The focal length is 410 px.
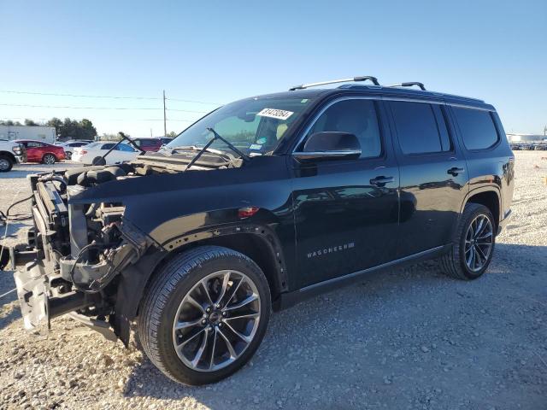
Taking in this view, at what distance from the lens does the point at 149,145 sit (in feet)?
75.7

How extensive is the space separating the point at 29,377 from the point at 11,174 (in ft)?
57.2

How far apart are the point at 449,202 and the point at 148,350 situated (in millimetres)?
3346

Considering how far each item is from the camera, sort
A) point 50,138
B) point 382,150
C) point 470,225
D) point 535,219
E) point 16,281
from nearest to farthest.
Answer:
point 16,281 → point 382,150 → point 470,225 → point 535,219 → point 50,138

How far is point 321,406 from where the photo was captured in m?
2.64

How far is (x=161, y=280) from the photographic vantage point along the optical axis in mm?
2578

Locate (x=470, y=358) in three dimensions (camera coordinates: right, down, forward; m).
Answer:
(1.55, 1.21, 3.22)

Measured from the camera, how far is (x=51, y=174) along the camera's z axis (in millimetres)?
3566

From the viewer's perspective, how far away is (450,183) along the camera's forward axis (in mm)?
4363

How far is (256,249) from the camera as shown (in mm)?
3104

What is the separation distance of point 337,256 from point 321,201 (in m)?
0.52

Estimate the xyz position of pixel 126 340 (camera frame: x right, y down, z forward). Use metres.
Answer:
(-0.93, 0.86, 2.61)

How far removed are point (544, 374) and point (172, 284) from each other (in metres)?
2.77

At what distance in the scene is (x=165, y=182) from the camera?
2.62 metres

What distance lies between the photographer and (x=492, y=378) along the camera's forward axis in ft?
9.70

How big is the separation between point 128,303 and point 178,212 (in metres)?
0.64

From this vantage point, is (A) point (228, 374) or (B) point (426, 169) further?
(B) point (426, 169)

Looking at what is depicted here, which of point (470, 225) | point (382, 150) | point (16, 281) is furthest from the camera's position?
point (470, 225)

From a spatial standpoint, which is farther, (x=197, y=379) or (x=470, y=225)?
(x=470, y=225)

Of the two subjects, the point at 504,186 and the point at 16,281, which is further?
the point at 504,186

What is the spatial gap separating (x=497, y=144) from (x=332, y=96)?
2.97m

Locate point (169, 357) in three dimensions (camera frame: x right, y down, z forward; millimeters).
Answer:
(-660, 970, 2604)

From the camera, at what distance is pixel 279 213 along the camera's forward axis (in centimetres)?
298
